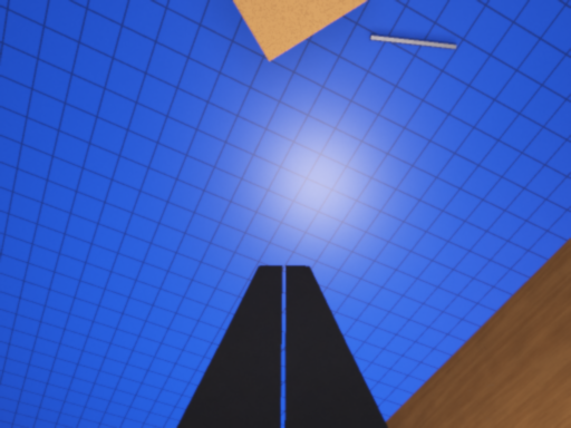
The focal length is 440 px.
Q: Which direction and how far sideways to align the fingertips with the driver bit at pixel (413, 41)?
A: 3.6 inches to the right to line up with the driver bit at pixel (413, 41).
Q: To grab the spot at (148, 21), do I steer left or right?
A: Left.
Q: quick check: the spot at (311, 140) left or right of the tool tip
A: For the spot at (311, 140), it's right.
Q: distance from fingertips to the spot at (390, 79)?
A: 9.7 inches.
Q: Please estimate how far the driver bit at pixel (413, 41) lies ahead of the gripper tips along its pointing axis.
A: Estimated 9.0 inches.
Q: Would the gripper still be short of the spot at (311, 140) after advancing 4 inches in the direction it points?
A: Yes.
